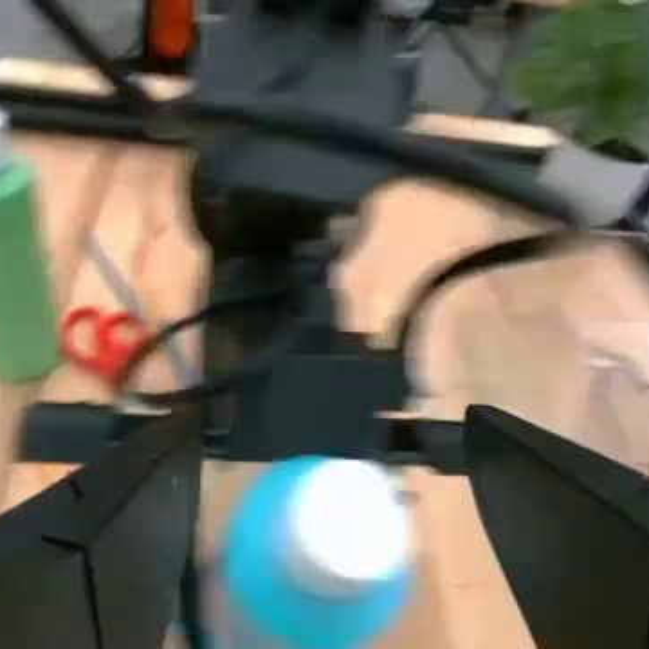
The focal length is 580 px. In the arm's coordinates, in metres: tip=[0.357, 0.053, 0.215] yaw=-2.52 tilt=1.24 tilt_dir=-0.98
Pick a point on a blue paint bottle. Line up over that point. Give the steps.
Blue paint bottle: pixel (314, 588)
Spot straight below the gripper: (309, 513)
Error right in the image ≈ 0.003 m
Error up in the image ≈ -0.012 m
Image right, in the arm's axes = (cos(yaw), sin(yaw)) = (cos(-2.52), sin(-2.52)) = (-0.813, -0.582)
Image up, in the arm's axes = (-sin(yaw), cos(yaw)) = (0.582, -0.813)
Move = error right × image right + error up × image up = 0.003 × (-0.813, -0.582) + (-0.012) × (0.582, -0.813) = (-0.009, 0.008) m
New position = tip + move = (0.357, 0.053) + (-0.009, 0.008) = (0.348, 0.061) m
Length of the move = √((-0.009)² + 0.008²) = 0.012 m
Lined up before moving (within 0.02 m)? 0.012 < 0.02, so yes
